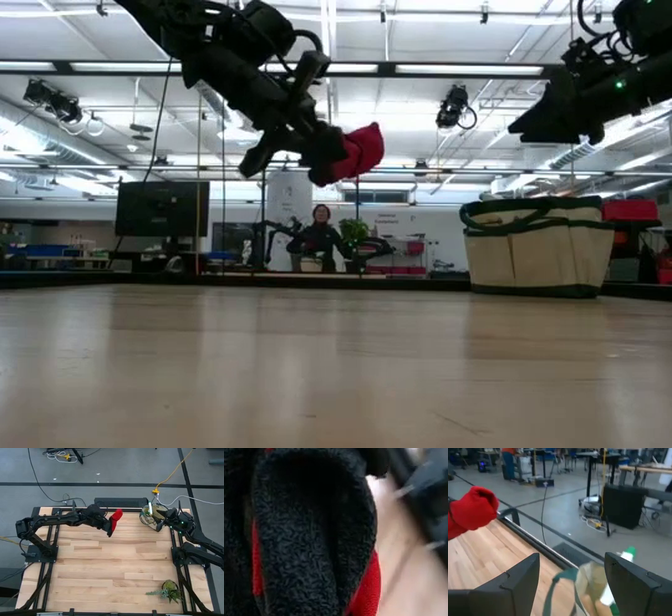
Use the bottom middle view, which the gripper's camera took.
<question>what depth is the spot at (x=296, y=455) at
Report lengths in mm.</question>
<answer>~81 millimeters</answer>
<question>distance from the spot at (x=413, y=554) to the spot at (x=258, y=484)? Report lengths in mm.</question>
<answer>~485 millimeters</answer>
<question>Could you estimate how far the spot at (x=278, y=522) is from the camera? Report lengths in mm.</question>
<answer>~80 millimeters</answer>
<question>please estimate depth for the spot at (x=338, y=513)
Report lengths in mm.</question>
<answer>~86 millimeters</answer>
<question>camera to the spot at (x=328, y=602) distance pls
Report lengths in mm.</question>
<answer>~79 millimeters</answer>
